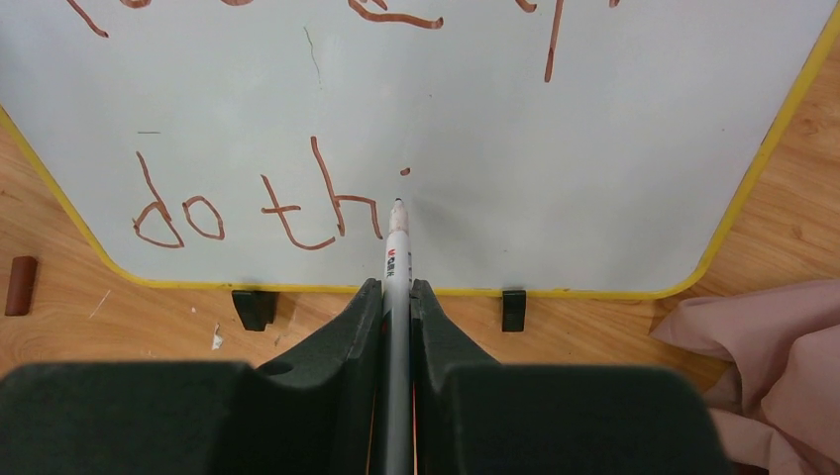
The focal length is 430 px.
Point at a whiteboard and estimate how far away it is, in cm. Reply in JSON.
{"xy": [558, 139], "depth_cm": 18.3}
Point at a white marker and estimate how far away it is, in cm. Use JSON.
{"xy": [394, 408], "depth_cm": 9.4}
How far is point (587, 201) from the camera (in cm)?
20.3
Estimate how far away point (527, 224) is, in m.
0.215
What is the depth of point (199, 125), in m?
0.192
